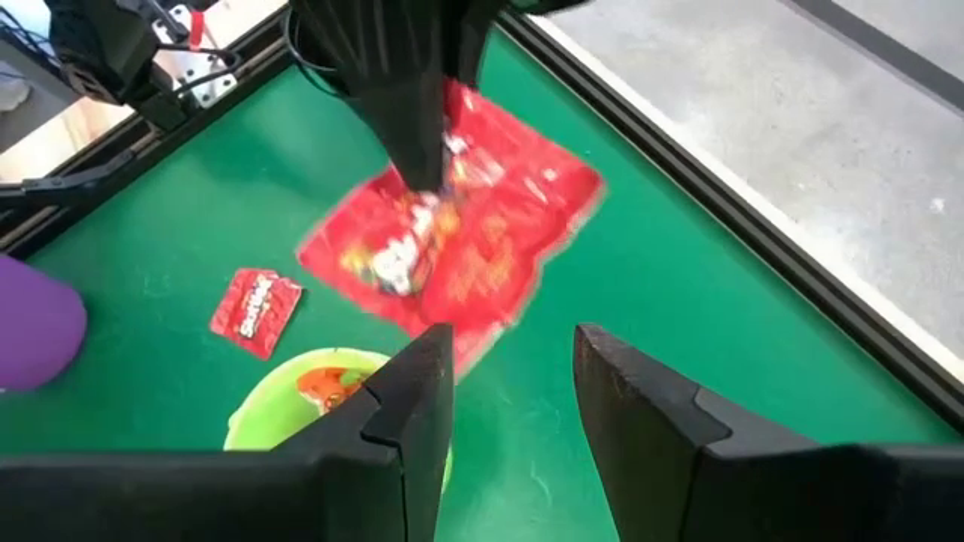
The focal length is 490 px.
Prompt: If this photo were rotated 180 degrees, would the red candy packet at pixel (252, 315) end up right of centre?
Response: Yes

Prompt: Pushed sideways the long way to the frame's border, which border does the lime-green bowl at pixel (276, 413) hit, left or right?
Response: Right

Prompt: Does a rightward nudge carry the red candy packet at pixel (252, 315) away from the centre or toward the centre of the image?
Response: Toward the centre

